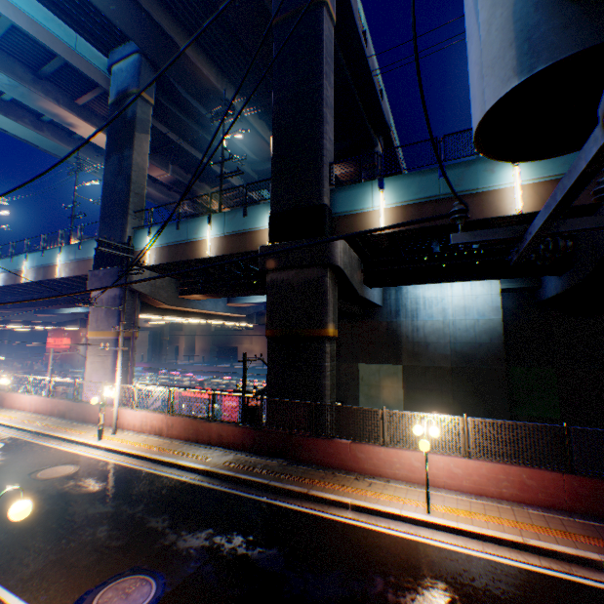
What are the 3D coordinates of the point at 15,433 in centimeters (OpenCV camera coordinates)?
(-1460, 671, 1612)

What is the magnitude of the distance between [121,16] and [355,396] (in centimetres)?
2867

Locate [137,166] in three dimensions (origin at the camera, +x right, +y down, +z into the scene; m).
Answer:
(-11.31, -9.32, 21.55)

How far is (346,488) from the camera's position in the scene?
383 inches

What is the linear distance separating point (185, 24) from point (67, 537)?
28.0 meters

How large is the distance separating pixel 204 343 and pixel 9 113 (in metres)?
51.2

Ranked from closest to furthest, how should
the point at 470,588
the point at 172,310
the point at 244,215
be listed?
the point at 470,588 < the point at 244,215 < the point at 172,310

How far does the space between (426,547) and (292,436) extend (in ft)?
19.1

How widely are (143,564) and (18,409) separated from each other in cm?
2049

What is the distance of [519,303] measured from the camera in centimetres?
2047

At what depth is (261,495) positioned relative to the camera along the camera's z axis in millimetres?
9732

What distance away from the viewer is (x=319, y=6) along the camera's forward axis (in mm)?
15847

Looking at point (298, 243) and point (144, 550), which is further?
point (298, 243)

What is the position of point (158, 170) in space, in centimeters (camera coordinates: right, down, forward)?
(-1571, -1447, 3440)

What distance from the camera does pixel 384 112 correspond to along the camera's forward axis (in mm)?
27209

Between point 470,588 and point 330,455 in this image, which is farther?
point 330,455

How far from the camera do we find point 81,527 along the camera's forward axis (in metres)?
8.09

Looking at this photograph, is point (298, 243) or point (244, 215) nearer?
point (298, 243)

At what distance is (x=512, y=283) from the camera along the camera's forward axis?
18.9 meters

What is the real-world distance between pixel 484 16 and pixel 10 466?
1752 centimetres

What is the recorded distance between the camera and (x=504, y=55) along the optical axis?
1318mm

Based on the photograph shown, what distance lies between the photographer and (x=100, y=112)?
2787cm

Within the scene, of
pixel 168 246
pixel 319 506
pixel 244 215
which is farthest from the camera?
pixel 168 246
